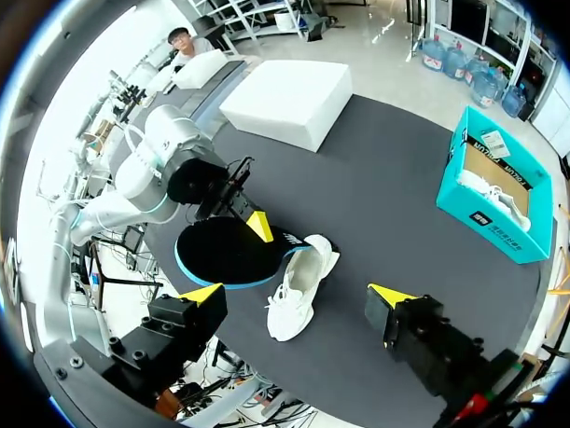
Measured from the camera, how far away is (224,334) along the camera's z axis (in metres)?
0.522

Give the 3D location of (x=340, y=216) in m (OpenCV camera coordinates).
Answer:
(0.148, 0.007, 0.505)

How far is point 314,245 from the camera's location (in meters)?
0.399

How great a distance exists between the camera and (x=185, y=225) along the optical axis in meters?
0.700

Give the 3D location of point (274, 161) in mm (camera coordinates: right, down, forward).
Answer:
(-35, -172, 630)

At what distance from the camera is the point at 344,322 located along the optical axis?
424 mm

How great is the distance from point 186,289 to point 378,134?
2.785ft

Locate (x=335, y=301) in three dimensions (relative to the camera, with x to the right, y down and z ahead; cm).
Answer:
(12.5, 22.2, 44.9)

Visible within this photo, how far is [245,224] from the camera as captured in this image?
255mm

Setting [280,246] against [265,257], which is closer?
[265,257]

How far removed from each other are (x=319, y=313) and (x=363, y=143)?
50.8cm

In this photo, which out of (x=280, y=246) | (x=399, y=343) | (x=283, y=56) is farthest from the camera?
(x=283, y=56)

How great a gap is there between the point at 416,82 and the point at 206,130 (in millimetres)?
2076

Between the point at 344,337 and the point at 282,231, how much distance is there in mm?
337

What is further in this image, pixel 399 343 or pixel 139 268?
pixel 139 268

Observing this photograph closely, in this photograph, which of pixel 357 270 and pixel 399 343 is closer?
pixel 399 343

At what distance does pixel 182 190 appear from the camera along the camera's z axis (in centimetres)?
22.6

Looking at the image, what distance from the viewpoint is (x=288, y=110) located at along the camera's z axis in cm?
49.1

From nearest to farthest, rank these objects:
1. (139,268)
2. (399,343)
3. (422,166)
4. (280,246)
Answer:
(399,343) → (280,246) → (422,166) → (139,268)

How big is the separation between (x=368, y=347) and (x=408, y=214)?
0.366 metres

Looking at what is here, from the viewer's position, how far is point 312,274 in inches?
16.03

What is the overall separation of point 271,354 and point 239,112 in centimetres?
75.6

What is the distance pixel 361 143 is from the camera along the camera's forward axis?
1.780 ft
